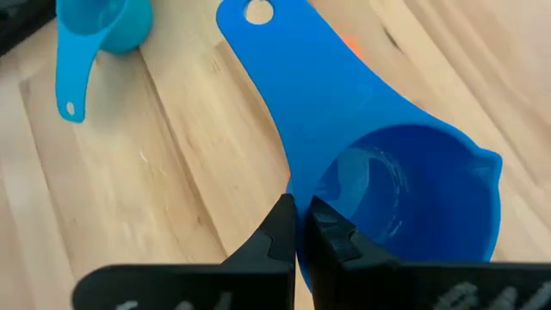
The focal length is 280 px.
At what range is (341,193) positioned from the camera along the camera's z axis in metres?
0.135

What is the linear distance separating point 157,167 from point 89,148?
0.249 feet

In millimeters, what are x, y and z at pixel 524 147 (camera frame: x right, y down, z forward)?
(160, -6, 177)

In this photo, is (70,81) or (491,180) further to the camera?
(70,81)

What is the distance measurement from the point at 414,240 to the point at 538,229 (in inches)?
4.15

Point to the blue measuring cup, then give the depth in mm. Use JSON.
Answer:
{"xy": [405, 194], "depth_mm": 136}

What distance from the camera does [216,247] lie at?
0.704ft

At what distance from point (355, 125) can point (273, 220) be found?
4.3cm

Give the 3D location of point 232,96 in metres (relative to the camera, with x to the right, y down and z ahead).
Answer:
(-0.034, -0.049, 0.228)

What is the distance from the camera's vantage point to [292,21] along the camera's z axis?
0.095 m

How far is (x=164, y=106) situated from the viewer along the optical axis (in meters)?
0.242

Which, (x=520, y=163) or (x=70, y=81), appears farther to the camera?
(x=70, y=81)

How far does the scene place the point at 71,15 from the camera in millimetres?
234

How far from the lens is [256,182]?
8.42 inches

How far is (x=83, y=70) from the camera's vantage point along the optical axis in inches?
8.82

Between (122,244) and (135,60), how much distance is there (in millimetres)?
163

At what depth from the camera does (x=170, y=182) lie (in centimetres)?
23.1

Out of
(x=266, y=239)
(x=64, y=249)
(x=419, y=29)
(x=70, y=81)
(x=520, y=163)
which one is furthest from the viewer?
(x=64, y=249)
